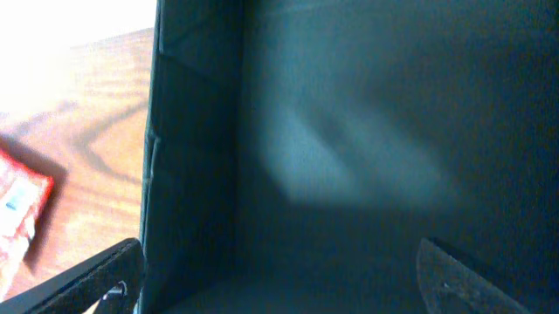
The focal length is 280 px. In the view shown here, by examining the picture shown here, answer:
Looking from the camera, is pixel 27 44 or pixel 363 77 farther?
pixel 27 44

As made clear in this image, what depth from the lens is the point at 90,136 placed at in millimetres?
257

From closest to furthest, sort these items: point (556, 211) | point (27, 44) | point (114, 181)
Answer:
point (556, 211) → point (114, 181) → point (27, 44)

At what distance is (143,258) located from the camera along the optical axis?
0.095 metres

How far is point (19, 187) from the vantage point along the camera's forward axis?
10.47 inches

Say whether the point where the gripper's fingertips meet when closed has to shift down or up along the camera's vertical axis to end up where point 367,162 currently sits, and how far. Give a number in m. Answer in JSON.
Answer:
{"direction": "up", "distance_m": 0.031}

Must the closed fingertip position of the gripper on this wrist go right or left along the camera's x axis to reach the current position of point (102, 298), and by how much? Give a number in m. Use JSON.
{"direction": "left", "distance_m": 0.051}

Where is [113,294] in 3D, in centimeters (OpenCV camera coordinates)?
(-4.9, 4.1, 8.3)

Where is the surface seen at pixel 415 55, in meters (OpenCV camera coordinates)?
(0.079, -0.058, 0.162)

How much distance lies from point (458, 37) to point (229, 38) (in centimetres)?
13.9

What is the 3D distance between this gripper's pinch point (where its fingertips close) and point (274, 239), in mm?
89

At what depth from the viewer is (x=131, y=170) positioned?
0.768 feet

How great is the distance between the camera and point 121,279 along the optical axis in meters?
0.082

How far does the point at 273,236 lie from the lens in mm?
182

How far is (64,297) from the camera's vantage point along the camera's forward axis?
6.2 centimetres

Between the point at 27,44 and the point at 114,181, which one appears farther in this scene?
the point at 27,44

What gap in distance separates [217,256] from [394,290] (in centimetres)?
10.4

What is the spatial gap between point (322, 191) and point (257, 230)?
0.051 meters

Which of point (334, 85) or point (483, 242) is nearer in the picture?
point (483, 242)

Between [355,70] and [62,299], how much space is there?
16.9 centimetres

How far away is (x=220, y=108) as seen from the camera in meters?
0.184

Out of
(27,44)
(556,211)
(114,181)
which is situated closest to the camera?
(556,211)

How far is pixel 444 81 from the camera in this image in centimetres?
15.5

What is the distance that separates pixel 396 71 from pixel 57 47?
33.0cm

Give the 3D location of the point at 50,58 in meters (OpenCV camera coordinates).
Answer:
(-0.237, -0.102, 0.294)

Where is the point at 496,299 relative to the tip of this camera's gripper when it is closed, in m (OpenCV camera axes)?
(0.048, -0.003, -0.033)

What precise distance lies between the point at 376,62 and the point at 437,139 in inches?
2.26
